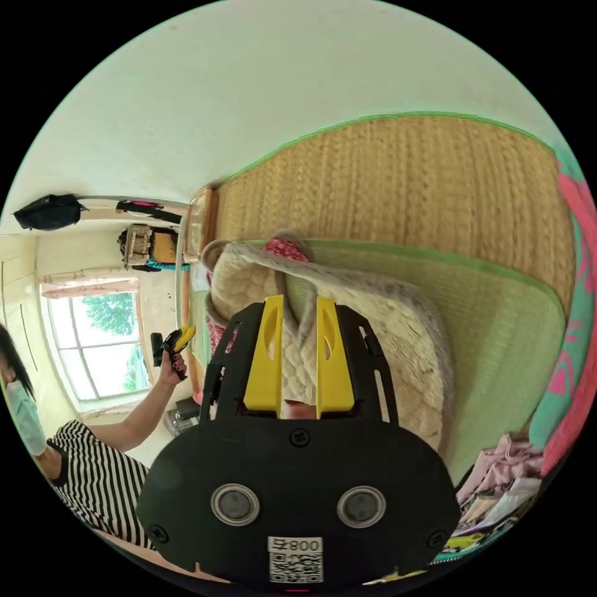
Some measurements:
Identify whichever of pixel column 231, row 200 and pixel column 167, row 254 lies farther from the camera. Pixel column 167, row 254
Pixel column 446, row 231 — depth? About 19.9 cm
I'd like to know how much farther pixel column 181, row 257 is than pixel column 374, row 232 from where the camera is. About 64.2 cm
How far off is pixel column 380, row 234 from whoever took this picture? About 27.1 cm
dist pixel column 231, row 200 to pixel column 406, row 239? About 65.2 cm
